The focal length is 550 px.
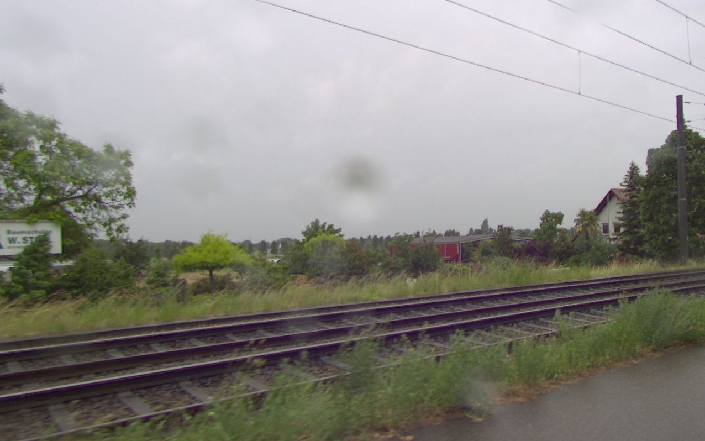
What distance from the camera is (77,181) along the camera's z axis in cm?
2153

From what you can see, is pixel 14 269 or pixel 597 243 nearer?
pixel 14 269

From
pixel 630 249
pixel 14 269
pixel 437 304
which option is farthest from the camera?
pixel 630 249

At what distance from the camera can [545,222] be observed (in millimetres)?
49566

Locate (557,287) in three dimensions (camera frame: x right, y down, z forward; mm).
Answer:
(6336, 1984, 16546)

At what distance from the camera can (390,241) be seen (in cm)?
4463

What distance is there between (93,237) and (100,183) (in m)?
2.31

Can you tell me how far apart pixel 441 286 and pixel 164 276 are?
55.9 feet

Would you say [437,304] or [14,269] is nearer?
[437,304]

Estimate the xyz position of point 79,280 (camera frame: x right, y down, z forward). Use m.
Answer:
(-9.53, 2.04, 19.81)

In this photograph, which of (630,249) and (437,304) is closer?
(437,304)

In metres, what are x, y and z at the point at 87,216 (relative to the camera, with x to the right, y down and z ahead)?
(-11.02, -0.16, 23.60)

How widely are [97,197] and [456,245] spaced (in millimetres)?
50838

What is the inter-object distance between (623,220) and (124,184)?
46.0m

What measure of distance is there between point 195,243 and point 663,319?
19.8 metres

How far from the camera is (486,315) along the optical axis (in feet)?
36.7

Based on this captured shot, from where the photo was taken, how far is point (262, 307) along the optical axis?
12700 mm

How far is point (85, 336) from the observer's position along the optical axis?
9739 millimetres

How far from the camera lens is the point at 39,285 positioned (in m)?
19.3

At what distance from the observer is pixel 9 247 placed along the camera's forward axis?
1947 centimetres

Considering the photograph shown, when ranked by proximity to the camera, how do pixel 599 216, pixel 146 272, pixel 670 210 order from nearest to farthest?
pixel 146 272, pixel 670 210, pixel 599 216

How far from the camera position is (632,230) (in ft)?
143

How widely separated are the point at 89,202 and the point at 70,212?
1.28m
